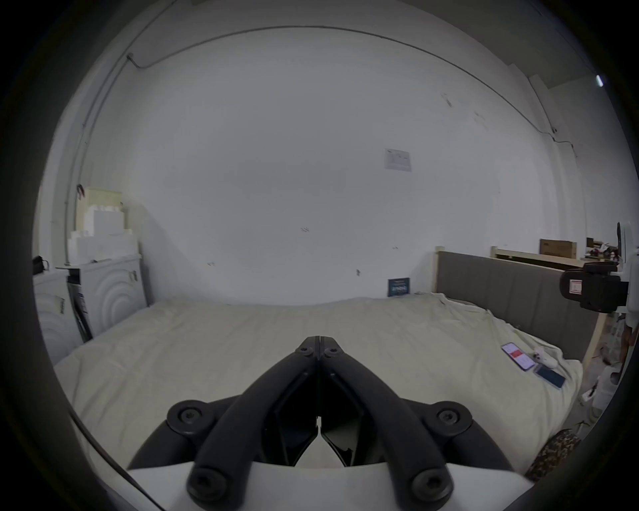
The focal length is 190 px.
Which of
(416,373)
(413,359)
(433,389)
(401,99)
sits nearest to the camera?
(433,389)

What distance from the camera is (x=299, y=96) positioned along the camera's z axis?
1.044 m

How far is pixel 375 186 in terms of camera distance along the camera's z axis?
3.853ft

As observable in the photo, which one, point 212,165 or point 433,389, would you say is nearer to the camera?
point 433,389

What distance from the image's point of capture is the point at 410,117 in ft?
3.741

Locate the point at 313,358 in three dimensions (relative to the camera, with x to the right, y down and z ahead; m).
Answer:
(-0.003, 0.050, 0.084)

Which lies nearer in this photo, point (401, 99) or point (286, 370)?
point (286, 370)

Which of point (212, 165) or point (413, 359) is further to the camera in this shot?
point (212, 165)

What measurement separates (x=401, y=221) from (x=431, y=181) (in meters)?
0.439

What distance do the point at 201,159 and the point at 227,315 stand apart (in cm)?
105.4

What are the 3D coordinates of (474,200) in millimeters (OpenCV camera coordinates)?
(1383, -499, 1266)

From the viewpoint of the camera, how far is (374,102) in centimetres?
110.2

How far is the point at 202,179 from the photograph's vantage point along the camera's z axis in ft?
3.455

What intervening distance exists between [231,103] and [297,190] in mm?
894

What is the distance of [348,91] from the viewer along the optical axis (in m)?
1.073

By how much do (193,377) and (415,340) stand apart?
80.6cm

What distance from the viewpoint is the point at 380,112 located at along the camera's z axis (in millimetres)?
1116

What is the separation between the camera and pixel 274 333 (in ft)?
2.502

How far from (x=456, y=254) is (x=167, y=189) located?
6.646 feet

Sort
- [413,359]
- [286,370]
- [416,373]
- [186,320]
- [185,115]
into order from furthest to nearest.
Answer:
[185,115] → [186,320] → [413,359] → [416,373] → [286,370]

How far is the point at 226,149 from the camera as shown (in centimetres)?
104.6

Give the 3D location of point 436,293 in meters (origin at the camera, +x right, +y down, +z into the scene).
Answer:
(0.807, 0.260, 1.136)

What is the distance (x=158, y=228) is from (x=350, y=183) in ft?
4.668
